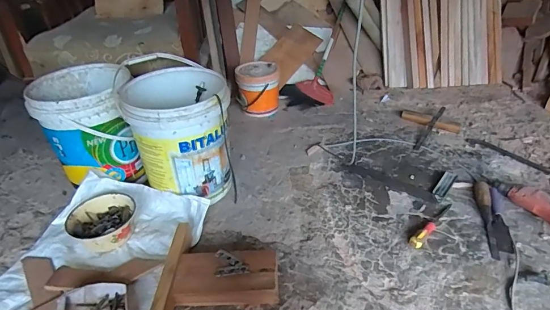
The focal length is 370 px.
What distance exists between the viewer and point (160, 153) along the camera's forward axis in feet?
3.42

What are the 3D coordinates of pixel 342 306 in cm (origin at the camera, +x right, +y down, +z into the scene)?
(15.8, 35.3, 85.5)

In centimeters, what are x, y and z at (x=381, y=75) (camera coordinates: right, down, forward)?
(53.5, -39.9, 183.6)

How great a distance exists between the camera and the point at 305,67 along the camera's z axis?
186.4cm

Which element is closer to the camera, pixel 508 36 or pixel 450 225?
pixel 450 225

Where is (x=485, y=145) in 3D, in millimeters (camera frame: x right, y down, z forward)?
(792, -37, 1384)

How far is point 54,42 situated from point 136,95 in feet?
1.48

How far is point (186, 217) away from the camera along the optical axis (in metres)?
1.10

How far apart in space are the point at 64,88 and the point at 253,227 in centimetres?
79.8

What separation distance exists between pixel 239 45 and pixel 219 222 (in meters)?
1.16

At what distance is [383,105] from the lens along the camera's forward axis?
168.1 centimetres

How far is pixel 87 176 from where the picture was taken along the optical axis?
1.12 meters

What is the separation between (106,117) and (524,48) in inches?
78.05

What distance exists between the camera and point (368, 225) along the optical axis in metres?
1.08

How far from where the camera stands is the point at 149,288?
920 millimetres

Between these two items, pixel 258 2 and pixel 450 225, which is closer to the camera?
pixel 450 225

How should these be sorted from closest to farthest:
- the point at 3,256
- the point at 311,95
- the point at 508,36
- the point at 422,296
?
the point at 422,296 < the point at 3,256 < the point at 311,95 < the point at 508,36

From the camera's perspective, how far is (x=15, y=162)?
1.41 m

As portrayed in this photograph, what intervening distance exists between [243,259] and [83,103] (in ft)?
2.03

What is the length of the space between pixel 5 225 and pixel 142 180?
16.28 inches

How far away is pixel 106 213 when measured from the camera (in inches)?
43.31

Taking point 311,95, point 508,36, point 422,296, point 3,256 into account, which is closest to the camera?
point 422,296

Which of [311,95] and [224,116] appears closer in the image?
[224,116]
